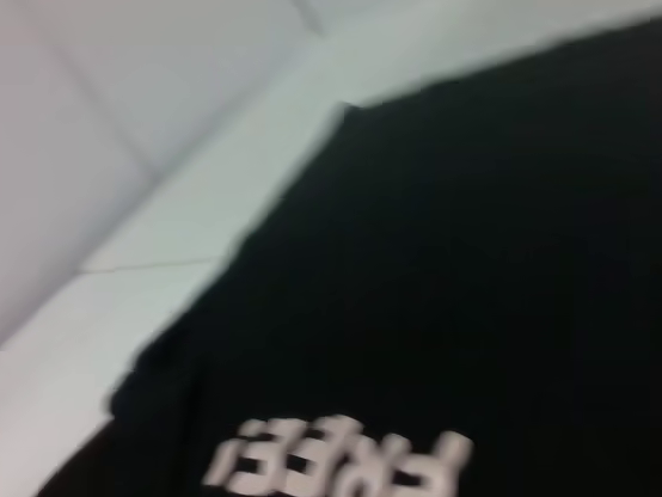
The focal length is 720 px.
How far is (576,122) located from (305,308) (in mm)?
251

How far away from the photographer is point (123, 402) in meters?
0.580

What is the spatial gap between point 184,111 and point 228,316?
552 mm

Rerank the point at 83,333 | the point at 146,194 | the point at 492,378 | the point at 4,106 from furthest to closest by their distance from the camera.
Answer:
the point at 146,194 > the point at 4,106 > the point at 83,333 > the point at 492,378

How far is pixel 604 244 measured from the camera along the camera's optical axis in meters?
0.423

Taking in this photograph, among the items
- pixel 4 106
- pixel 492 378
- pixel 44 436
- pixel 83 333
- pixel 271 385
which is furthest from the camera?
pixel 4 106

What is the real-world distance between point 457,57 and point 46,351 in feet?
1.792

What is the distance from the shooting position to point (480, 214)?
521 millimetres

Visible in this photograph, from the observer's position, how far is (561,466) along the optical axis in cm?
32.1

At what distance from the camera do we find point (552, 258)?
437 mm

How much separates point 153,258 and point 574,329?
54.6 cm

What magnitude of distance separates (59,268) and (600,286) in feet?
2.449

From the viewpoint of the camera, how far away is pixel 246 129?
40.57 inches

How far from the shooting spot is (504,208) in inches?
20.08

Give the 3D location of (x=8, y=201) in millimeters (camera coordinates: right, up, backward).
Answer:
(-395, 58, -911)

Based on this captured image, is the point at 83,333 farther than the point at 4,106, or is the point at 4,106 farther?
the point at 4,106

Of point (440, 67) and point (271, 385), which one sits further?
point (440, 67)

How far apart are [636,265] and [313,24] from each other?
95.2 cm

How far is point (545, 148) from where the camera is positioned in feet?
1.787

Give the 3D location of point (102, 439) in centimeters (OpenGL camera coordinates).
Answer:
(-17.3, -14.5, -55.6)

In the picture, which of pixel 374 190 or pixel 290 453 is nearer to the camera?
pixel 290 453

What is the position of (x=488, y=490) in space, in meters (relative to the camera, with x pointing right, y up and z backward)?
(0.072, -0.111, -0.332)

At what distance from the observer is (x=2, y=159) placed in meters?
0.906
